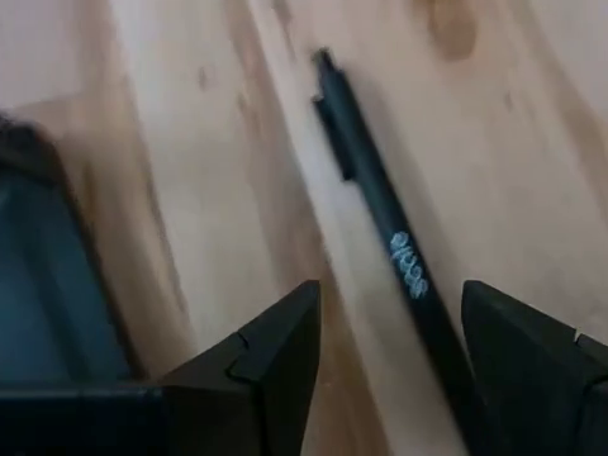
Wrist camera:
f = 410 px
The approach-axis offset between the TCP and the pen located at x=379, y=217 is 0.02 meters.
